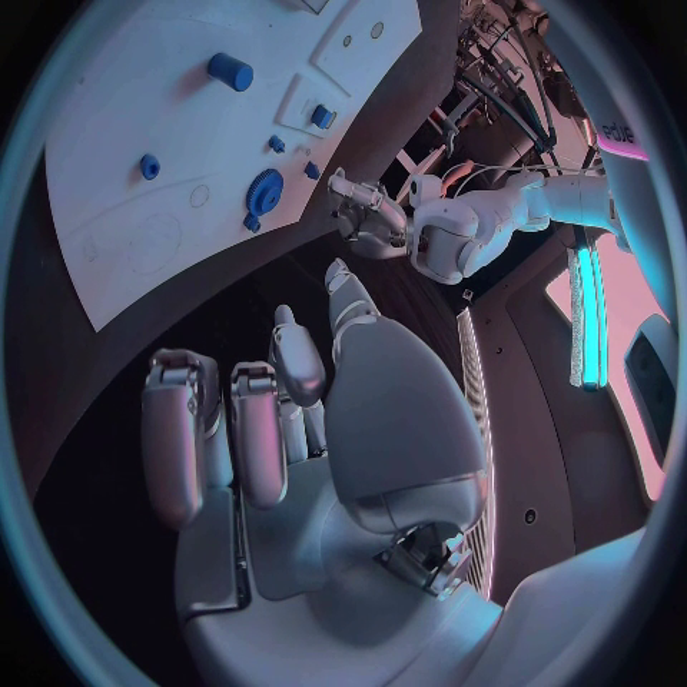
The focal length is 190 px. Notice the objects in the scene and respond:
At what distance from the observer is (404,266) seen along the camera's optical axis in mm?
1861

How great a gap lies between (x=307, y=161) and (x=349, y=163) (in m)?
0.171

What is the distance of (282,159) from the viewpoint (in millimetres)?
211

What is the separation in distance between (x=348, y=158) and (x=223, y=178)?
0.973ft

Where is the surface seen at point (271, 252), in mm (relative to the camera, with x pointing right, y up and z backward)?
(-151, 165, -403)

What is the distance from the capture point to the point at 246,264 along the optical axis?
347mm

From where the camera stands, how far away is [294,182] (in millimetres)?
273

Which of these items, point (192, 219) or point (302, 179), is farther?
point (302, 179)

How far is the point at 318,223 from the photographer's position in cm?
51.2

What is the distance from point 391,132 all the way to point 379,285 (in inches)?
37.60

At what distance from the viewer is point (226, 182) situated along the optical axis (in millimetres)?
167

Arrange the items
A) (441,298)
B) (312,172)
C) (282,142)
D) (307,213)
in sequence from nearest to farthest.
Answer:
(282,142) < (312,172) < (307,213) < (441,298)

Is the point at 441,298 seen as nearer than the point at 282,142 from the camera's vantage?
No

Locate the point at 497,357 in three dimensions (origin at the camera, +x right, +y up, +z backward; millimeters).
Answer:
(1542, -106, -1491)

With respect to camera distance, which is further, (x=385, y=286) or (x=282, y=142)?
(x=385, y=286)

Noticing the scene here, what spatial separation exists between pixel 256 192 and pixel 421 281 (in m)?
2.159

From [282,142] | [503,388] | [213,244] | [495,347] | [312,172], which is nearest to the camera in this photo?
[282,142]

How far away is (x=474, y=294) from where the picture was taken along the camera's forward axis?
225.4cm

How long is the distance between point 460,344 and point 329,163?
2.328 meters

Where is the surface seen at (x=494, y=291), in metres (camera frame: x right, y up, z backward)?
(2.128, 0.570, -2.080)

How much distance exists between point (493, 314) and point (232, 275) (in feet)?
8.454

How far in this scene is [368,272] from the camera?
1.279 metres

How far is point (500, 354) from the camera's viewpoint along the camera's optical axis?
147.5 cm
